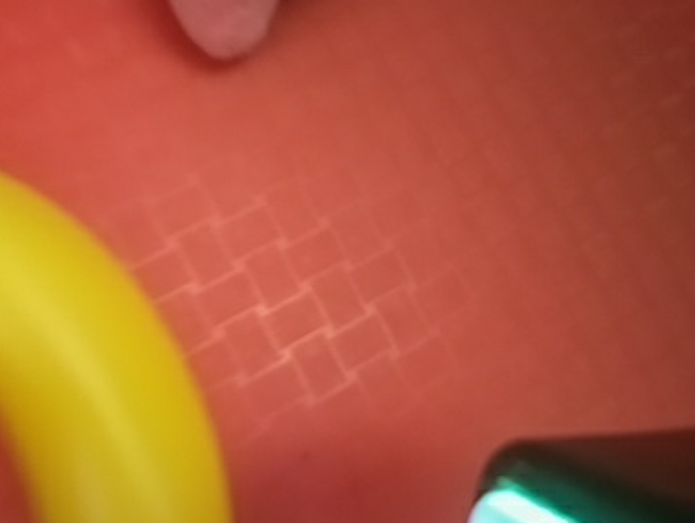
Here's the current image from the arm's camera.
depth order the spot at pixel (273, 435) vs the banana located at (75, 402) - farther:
The spot at pixel (273, 435)
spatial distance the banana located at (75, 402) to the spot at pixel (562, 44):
11.5 centimetres
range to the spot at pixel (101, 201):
10.3 centimetres
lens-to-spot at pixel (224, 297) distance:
10.7 centimetres
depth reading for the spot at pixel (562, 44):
13.8 centimetres
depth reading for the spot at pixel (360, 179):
11.8 centimetres
